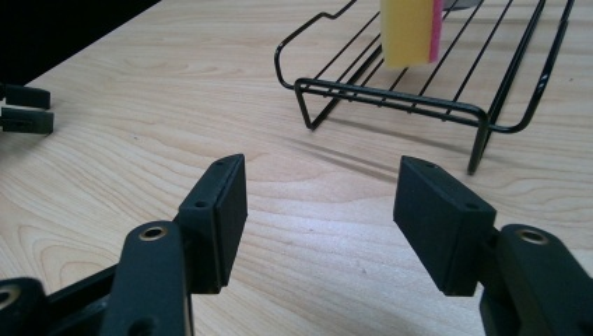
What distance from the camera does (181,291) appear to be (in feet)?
0.171

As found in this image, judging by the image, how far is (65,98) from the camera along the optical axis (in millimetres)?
386

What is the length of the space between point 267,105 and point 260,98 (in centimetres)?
1.4

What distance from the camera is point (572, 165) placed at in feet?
0.504

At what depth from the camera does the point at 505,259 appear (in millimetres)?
65

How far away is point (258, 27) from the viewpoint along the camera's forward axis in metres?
0.383

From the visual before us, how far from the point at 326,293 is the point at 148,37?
48.1 cm

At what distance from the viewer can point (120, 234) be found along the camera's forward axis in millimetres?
200

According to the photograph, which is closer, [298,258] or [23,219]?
[298,258]

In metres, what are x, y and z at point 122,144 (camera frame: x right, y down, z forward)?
(-0.157, -0.022, 0.274)

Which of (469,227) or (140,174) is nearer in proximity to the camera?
(469,227)

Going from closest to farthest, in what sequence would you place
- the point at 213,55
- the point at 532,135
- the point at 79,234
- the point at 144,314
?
the point at 144,314 < the point at 532,135 < the point at 79,234 < the point at 213,55

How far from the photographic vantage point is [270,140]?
0.226 m

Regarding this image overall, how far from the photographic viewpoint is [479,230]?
0.237ft

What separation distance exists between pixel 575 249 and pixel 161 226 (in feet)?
0.534

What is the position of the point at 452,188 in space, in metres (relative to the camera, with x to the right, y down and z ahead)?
(0.042, 0.005, 0.081)

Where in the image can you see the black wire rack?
[390,98]

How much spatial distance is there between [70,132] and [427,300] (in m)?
0.362
